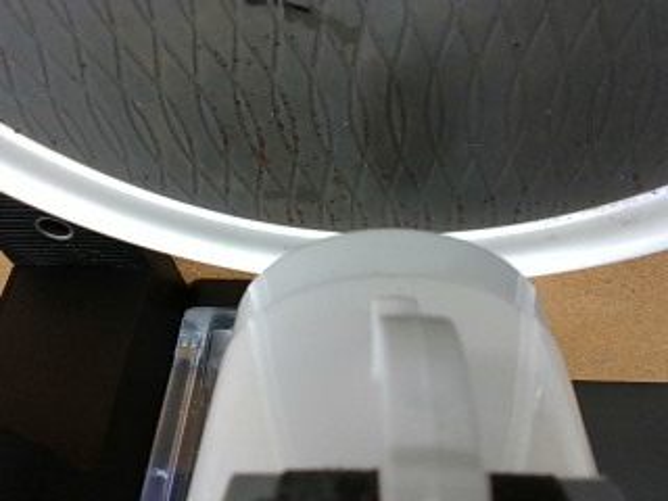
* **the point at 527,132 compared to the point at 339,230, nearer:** The point at 527,132.
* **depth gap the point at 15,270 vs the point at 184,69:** 14.5 inches.
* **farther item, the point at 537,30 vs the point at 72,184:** The point at 72,184.
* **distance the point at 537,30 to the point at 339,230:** 3.5 inches.
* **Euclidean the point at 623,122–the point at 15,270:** 19.8 inches.
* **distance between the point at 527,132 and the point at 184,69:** 3.5 inches.
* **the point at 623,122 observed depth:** 6.3 inches.
